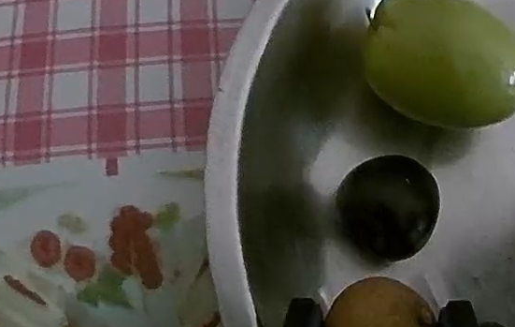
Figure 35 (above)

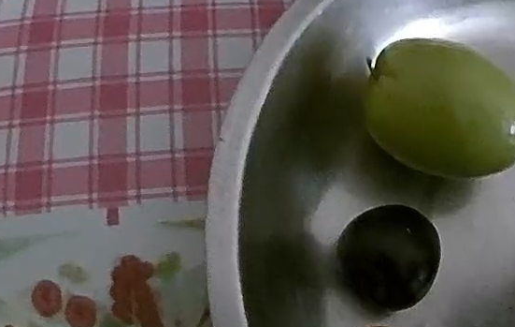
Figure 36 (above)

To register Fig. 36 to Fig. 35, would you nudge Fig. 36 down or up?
up
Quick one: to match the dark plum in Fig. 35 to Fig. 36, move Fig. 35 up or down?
down
